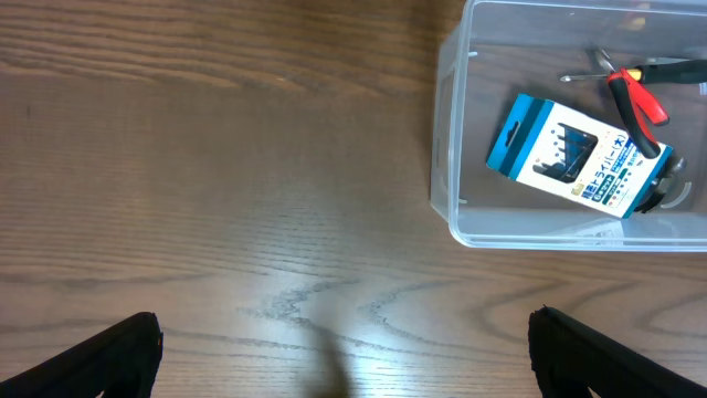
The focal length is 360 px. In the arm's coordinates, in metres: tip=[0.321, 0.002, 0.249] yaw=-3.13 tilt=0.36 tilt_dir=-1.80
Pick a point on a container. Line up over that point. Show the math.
Container: at (519, 43)
Spot straight below the gripper: (331, 204)
Gap right in the image ≈ 0.182 m
Gap up in the image ≈ 0.158 m
Image right, in the arm's axes = (cos(yaw), sin(yaw)) = (cos(-3.13), sin(-3.13)) = (-1.000, -0.012)
Image up, in the arm's axes = (-sin(yaw), cos(yaw)) = (0.012, -1.000)
Move = gap right × image right + gap up × image up = 0.182 × (-1.000, -0.012) + 0.158 × (0.012, -1.000) = (-0.180, -0.160) m
Goal = tip + move = (0.321, 0.002) + (-0.180, -0.160) = (0.141, -0.158) m
Distance to move = √((-0.180)² + (-0.160)²) = 0.241 m
Lined up already (within 0.02 m)? 0.241 ≥ 0.02, so no
